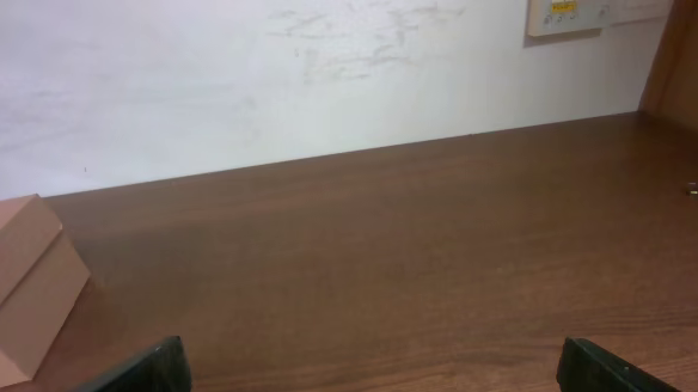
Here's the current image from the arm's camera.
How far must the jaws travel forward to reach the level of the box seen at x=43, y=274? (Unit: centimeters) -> roughly 21.6 centimeters
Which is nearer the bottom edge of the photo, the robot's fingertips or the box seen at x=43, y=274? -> the robot's fingertips
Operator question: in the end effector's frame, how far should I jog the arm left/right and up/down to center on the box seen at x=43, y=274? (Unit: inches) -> left by 11.8 inches, down by 4.8 inches
